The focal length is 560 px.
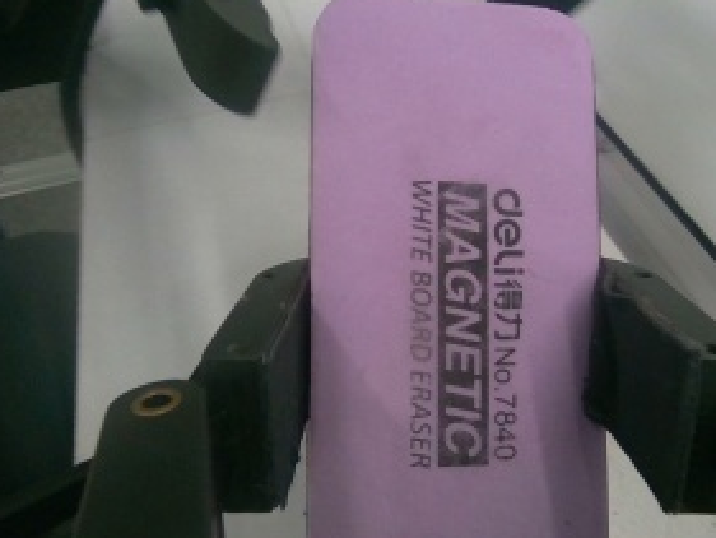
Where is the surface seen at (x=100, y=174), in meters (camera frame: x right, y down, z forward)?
(-0.107, -0.040, 0.241)

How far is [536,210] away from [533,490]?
4.4 cm

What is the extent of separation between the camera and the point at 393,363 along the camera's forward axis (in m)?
0.08

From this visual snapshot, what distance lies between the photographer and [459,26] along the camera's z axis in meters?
0.09

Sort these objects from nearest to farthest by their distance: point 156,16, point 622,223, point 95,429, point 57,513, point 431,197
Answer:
point 57,513
point 431,197
point 95,429
point 622,223
point 156,16

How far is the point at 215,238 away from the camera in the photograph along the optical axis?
214 millimetres

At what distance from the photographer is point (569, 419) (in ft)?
0.28

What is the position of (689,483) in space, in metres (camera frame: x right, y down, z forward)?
(0.042, 0.027, 0.067)

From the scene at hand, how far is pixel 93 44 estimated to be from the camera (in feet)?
0.99

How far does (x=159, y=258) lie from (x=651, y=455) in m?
0.18

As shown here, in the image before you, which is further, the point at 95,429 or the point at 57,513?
the point at 95,429

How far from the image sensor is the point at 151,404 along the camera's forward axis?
6.9cm

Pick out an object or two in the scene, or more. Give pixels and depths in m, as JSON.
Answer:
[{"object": "eraser", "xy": [454, 220], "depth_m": 0.085}]

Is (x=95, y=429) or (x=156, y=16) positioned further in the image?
(x=156, y=16)

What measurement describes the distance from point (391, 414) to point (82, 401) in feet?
0.43

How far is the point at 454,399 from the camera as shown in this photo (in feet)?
0.28

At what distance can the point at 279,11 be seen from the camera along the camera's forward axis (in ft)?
1.03

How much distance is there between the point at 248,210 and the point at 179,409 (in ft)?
0.53
